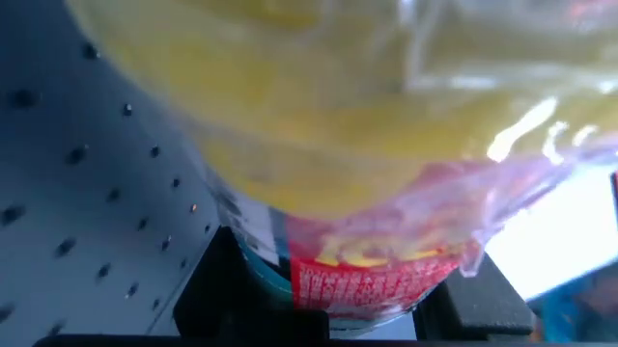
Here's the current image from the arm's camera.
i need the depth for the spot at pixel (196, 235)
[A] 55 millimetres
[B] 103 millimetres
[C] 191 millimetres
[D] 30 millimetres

[C] 191 millimetres

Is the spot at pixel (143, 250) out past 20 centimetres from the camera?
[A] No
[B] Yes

[A] No

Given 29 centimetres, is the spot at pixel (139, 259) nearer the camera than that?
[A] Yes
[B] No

[A] Yes

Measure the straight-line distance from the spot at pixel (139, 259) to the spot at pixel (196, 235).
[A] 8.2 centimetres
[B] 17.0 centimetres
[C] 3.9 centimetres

[C] 3.9 centimetres

